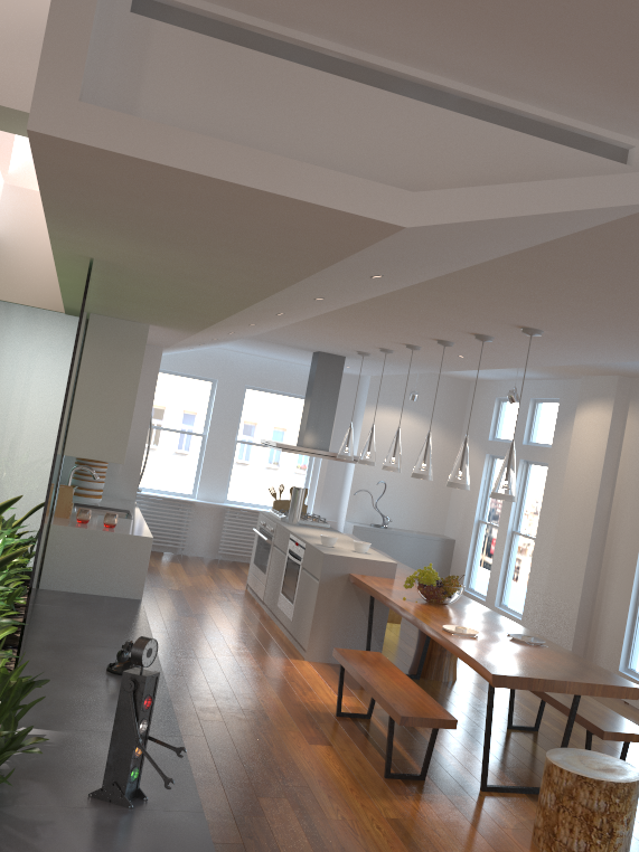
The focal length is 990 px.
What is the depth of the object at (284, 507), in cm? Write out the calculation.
Edges: (272, 504), (307, 513)
True size ≈ 37.7 cm
Size in the image = √((307 − 272)² + (513 − 504)²) = 36 px
Distance from the camera = focal length × true size ÷ size in the image = 990 × 37.7 ÷ 36 = 1036.8 cm
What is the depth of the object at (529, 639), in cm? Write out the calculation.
Edges: (508, 635), (545, 642)
True size ≈ 23.4 cm
Size in the image = √((545 − 508)² + (642 − 635)²) = 38 px
Distance from the camera = focal length × true size ÷ size in the image = 990 × 23.4 ÷ 38 = 609.6 cm
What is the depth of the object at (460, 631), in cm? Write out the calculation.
Edges: (442, 627), (478, 633)
True size ≈ 21.5 cm
Size in the image = √((478 − 442)² + (633 − 627)²) = 36 px
Distance from the camera = focal length × true size ÷ size in the image = 990 × 21.5 ÷ 36 = 591.2 cm
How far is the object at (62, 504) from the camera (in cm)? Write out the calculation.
Edges: (66, 485), (62, 519)
True size ≈ 24.9 cm
Size in the image = √((66 − 62)² + (519 − 485)²) = 34 px
Distance from the camera = focal length × true size ÷ size in the image = 990 × 24.9 ÷ 34 = 725.0 cm
